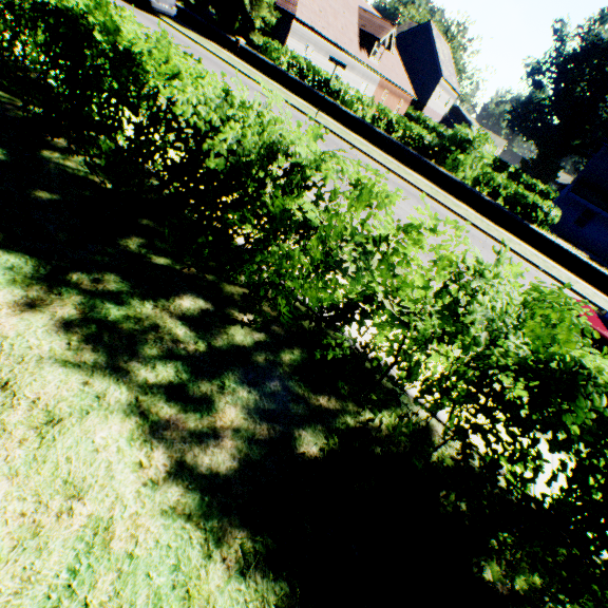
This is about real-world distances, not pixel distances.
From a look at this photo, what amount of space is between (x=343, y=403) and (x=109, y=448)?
1.99m

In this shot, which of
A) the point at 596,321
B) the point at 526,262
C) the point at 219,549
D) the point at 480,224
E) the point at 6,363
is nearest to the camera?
the point at 219,549

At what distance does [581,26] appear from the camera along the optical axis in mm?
58027

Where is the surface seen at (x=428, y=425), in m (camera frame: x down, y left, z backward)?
(1.27, -1.29, -3.40)

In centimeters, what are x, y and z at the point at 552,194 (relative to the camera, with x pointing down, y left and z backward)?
(-1627, -3738, -5012)

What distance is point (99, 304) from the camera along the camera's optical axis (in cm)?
303

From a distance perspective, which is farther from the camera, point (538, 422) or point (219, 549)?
point (538, 422)

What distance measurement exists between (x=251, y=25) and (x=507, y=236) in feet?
68.3

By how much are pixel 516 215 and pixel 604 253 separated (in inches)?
842

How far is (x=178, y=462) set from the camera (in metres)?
2.28

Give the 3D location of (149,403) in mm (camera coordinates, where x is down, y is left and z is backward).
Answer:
(744, 1139, -2512)

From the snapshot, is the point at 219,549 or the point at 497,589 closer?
the point at 219,549

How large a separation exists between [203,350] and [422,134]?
1848cm

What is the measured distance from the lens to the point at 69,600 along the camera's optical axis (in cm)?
161

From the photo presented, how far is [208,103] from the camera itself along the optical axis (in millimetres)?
2878

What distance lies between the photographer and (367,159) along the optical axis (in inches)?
580

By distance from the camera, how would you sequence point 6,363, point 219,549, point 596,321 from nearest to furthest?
point 219,549, point 6,363, point 596,321

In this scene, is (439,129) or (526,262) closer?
(526,262)

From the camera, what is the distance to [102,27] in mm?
3678

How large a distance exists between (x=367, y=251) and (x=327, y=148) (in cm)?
1152

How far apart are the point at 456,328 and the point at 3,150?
5.35 m

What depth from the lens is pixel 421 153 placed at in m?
17.7

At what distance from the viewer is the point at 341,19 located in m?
28.7
